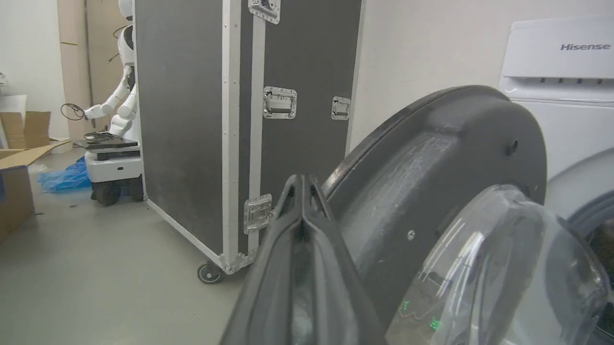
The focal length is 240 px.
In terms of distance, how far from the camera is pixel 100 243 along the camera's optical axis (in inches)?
45.58

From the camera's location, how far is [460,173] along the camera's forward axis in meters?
0.159

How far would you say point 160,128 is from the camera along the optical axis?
0.995 metres

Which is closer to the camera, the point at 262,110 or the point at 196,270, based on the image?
the point at 262,110

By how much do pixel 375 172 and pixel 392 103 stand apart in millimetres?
1019

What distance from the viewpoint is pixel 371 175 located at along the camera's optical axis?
14.8 centimetres

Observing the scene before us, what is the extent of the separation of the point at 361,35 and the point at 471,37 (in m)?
0.476

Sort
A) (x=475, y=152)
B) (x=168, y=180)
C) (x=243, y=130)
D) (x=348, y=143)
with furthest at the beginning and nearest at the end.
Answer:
(x=348, y=143), (x=168, y=180), (x=243, y=130), (x=475, y=152)

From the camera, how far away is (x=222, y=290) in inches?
36.70

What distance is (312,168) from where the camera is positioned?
1017 millimetres

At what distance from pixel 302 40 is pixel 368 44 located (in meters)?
0.430

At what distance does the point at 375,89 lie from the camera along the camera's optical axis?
1.106m

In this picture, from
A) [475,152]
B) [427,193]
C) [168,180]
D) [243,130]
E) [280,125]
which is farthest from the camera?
[168,180]

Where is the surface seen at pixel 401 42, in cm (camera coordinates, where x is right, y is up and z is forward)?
(41.8, 54.9, 100.3)

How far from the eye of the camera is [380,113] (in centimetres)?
110.4

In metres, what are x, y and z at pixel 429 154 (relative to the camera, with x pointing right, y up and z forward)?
(0.079, 0.009, 0.148)

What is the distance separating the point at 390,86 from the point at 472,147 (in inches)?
39.35

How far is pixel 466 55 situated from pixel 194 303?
1374 mm

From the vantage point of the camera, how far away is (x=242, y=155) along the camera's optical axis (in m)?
0.734

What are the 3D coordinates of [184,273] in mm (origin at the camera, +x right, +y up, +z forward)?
(-526, -460, 1013)

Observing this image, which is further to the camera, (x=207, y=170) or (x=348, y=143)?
(x=348, y=143)

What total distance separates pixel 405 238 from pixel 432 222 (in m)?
0.027

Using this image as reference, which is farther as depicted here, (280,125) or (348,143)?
(348,143)
